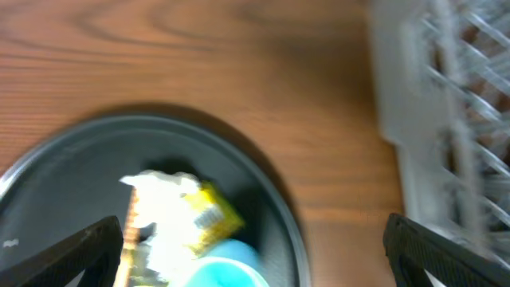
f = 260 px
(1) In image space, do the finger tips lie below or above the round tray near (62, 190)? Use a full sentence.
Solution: The finger tips appear below the round tray near (62, 190) in the shot.
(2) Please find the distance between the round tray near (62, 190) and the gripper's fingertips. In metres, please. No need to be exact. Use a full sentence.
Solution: The distance from the fingertips to the round tray is 0.29 m.
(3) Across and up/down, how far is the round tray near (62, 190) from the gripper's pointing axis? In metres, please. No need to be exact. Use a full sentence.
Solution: To line the gripper up with the round tray near (62, 190) in its own frame, it should move 0.21 m left and 0.10 m down.
